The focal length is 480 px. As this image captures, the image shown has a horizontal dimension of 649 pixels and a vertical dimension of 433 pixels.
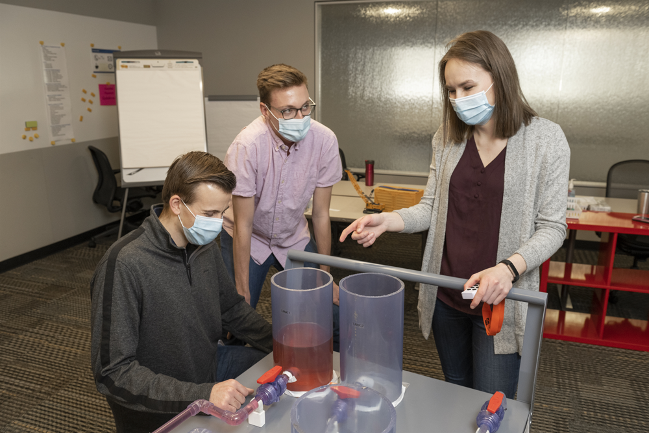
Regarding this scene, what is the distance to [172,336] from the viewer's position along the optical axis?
1248 mm

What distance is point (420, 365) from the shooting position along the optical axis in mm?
2475

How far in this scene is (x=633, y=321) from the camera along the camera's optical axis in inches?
112

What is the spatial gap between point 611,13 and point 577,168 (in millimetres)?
1317

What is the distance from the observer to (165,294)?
1.22 meters

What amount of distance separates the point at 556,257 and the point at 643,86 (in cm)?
166

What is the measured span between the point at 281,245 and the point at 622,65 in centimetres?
375

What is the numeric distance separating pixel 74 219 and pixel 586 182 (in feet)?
15.2

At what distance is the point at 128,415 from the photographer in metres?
1.18

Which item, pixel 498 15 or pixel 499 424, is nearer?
pixel 499 424

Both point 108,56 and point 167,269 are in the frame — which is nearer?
point 167,269

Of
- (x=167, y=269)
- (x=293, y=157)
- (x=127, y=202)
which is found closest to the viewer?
(x=167, y=269)

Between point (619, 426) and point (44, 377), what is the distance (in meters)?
2.67

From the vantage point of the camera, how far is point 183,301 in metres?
1.26

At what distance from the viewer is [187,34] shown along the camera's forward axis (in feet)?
17.0

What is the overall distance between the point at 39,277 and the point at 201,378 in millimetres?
2957

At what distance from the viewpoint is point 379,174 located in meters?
5.02

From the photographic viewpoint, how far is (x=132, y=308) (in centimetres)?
115

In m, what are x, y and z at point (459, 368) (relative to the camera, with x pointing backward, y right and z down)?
(-1.37, 0.39, 0.43)

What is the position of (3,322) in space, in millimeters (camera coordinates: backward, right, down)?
(-2957, -1979, 656)

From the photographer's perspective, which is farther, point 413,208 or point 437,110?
point 437,110

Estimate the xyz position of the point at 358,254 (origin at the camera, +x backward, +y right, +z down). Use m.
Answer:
(-4.13, 0.29, 0.33)

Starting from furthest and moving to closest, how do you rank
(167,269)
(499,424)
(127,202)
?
1. (127,202)
2. (167,269)
3. (499,424)
